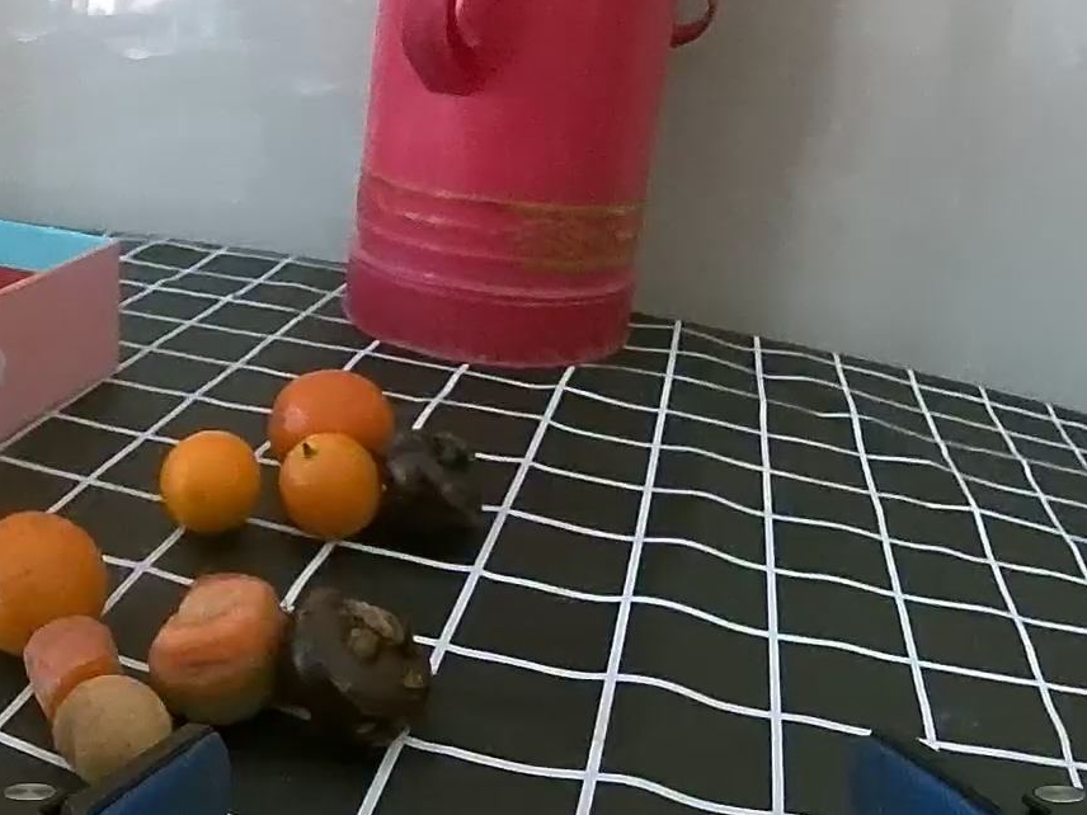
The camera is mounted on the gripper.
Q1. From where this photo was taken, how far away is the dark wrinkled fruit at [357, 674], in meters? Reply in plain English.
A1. From where the picture was taken, the dark wrinkled fruit at [357, 674] is about 0.205 m away.

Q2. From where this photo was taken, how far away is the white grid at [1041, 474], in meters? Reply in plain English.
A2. From where the picture was taken, the white grid at [1041, 474] is about 0.432 m away.

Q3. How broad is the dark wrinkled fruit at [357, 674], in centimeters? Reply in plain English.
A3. The span of the dark wrinkled fruit at [357, 674] from edge to edge is 3.5 cm.

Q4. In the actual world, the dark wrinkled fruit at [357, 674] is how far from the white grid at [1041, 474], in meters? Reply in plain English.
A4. The dark wrinkled fruit at [357, 674] and the white grid at [1041, 474] are 0.372 m apart.

